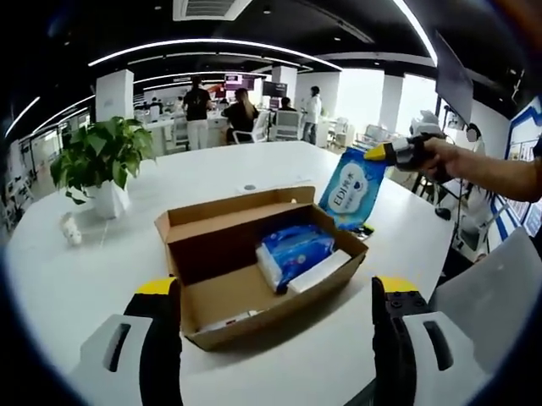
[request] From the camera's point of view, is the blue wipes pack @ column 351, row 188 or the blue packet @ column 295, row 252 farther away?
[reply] The blue wipes pack lies farther out.
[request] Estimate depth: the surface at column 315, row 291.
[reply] About 0.219 meters.
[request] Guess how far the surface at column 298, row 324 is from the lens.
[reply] I'd estimate 0.226 meters.
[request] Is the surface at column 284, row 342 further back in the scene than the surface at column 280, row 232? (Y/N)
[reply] N.
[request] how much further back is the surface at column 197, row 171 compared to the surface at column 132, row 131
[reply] by 0.326 meters
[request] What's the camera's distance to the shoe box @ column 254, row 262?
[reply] Roughly 0.328 meters.
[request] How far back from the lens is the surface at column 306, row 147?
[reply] It's 1.152 meters away.
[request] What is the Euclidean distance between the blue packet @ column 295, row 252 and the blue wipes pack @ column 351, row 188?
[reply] ~0.177 meters
